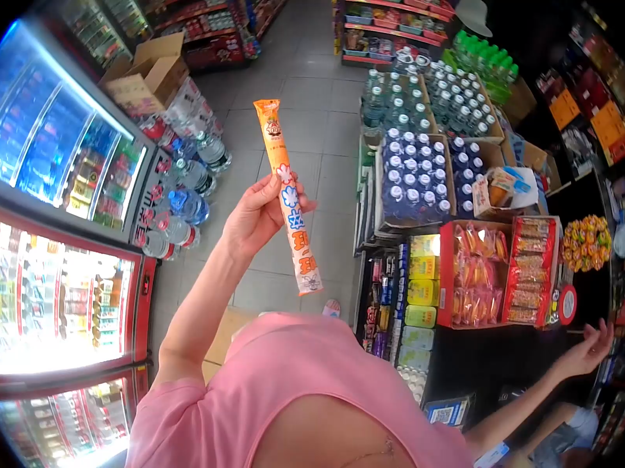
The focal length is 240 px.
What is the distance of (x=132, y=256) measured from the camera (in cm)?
110.1

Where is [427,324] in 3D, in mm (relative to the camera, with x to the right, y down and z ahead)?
(308, 242, 556)

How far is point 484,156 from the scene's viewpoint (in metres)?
0.730

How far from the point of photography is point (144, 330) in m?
1.154

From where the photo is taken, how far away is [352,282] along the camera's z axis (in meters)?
1.303

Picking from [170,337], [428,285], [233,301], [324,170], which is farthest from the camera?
[324,170]

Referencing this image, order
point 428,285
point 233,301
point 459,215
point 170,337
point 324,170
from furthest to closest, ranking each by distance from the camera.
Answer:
point 324,170, point 233,301, point 459,215, point 428,285, point 170,337

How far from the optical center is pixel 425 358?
0.517 metres

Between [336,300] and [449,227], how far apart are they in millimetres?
896

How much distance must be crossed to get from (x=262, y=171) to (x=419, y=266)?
115.8 centimetres

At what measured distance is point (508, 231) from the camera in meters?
0.476

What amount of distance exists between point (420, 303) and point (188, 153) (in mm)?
1529

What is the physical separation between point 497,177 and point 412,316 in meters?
0.475

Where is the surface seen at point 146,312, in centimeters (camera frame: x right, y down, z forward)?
(-105.7, 49.5, 119.9)

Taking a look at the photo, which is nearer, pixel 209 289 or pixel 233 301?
pixel 209 289

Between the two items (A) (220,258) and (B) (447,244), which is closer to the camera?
(A) (220,258)

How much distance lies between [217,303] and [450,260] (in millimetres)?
455

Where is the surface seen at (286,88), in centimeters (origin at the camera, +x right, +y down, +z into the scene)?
(-21.8, -123.6, 175.2)

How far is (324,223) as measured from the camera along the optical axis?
1.386m

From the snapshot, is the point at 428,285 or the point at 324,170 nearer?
the point at 428,285

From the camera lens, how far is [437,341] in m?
0.489

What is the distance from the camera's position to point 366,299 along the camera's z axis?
3.308 feet

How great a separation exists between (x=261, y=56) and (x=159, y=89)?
1.441 meters
